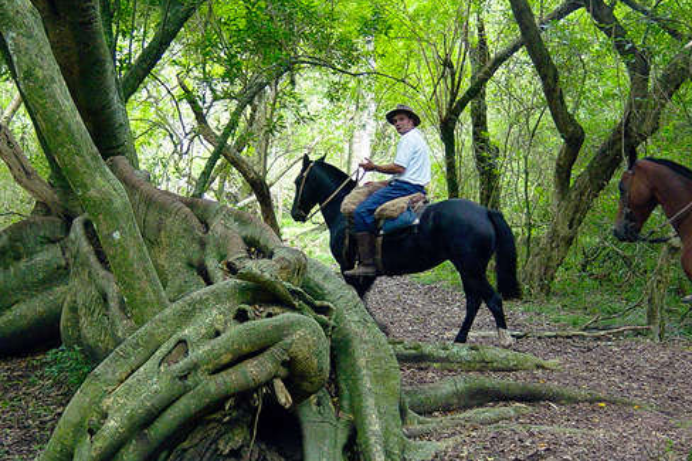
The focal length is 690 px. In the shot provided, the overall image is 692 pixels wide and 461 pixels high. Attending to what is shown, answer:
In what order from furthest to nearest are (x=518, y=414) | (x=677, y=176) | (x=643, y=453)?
1. (x=677, y=176)
2. (x=518, y=414)
3. (x=643, y=453)

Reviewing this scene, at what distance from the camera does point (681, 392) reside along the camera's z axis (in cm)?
732

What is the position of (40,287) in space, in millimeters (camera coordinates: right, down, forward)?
(-3395, 630, 7725)

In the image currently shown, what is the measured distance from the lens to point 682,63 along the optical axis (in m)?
10.8

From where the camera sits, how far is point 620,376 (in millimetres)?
7902

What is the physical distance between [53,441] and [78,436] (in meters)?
0.19

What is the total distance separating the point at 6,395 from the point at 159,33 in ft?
16.1

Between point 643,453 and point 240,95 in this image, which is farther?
point 240,95

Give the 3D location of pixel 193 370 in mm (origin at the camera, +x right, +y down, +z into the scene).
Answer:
(-867, 799, 3961)

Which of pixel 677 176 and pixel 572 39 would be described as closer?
pixel 677 176

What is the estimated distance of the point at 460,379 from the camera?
6.37 metres

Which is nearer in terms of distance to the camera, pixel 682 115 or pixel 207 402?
pixel 207 402

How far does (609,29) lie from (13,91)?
45.9 ft

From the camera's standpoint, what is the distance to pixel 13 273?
7.71m

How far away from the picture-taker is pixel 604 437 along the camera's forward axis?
17.4ft

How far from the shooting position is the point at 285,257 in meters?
4.97

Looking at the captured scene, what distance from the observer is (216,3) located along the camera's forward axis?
12.5m

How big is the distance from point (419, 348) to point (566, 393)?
1.60 m

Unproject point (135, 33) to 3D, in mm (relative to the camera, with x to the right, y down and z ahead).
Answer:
(-3928, -3677, 12928)

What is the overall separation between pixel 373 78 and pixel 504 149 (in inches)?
182

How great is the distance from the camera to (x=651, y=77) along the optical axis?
11.4 m

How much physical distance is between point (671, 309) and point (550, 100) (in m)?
4.30

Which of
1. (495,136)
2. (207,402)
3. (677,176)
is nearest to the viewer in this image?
(207,402)
